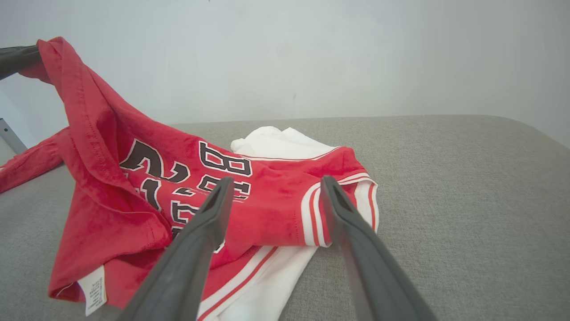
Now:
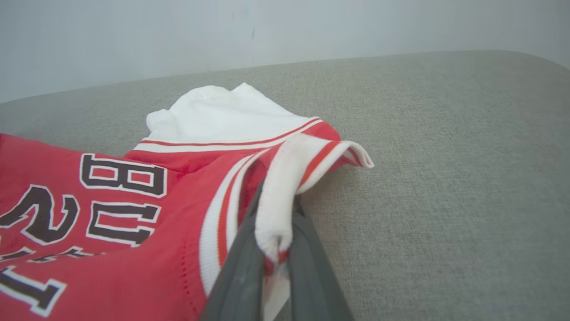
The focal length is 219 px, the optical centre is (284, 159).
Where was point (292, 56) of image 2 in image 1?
[322, 113]
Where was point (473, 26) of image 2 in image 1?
[466, 97]
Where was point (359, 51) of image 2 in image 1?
[375, 112]
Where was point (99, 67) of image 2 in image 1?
[177, 112]
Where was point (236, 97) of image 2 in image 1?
[286, 135]
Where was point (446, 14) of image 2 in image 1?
[443, 87]
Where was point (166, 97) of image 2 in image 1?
[238, 133]
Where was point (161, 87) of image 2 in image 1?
[234, 127]
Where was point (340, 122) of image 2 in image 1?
[356, 153]
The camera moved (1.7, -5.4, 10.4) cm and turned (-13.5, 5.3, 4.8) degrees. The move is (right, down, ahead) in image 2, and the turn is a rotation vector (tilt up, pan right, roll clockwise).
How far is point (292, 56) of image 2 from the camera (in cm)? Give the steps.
In image 1: (322, 113)
Lens distortion: small
With the camera's turn undone = (322, 113) rotated by (13.5, -5.3, -4.8) degrees = (297, 54)
Parallax in x = 297 - 292 = 5 px, too small to triangulate
Estimated depth ≈ 45.2 cm
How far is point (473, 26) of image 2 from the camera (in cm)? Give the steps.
In image 1: (466, 97)
Lens distortion: too large to triangulate
Estimated depth ≈ 38.6 cm
